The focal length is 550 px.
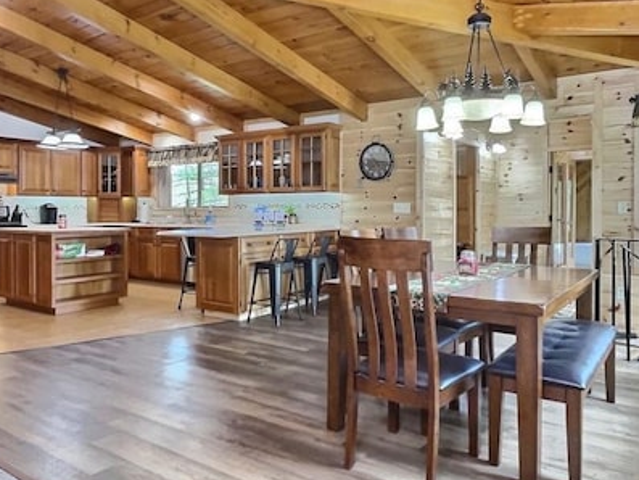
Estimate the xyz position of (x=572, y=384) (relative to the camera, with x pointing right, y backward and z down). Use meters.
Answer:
(1.01, -2.24, 0.57)

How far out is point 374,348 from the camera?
2.32m

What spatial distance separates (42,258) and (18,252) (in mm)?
494

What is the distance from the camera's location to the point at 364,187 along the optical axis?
7102 millimetres

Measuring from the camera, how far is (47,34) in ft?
17.8

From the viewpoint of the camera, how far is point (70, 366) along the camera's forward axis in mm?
3832

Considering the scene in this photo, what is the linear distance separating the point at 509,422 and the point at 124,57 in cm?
549

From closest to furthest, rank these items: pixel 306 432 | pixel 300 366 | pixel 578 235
1. pixel 306 432
2. pixel 300 366
3. pixel 578 235

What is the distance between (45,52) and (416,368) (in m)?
5.98

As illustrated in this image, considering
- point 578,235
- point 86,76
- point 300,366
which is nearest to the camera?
point 300,366

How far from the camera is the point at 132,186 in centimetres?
886

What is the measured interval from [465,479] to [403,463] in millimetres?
275

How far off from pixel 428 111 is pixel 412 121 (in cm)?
355

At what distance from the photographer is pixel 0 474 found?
2.24 metres

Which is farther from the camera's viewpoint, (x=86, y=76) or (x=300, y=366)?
(x=86, y=76)

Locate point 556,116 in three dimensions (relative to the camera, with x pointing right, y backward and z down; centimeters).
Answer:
(264, -611, -138)

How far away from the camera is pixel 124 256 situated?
20.9ft

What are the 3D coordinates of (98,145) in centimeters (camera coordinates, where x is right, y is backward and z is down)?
(-360, -879, -154)

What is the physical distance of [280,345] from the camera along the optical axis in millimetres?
4515

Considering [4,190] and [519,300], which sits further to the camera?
[4,190]

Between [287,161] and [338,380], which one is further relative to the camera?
[287,161]

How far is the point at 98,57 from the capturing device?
600cm

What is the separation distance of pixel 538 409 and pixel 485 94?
5.00 ft
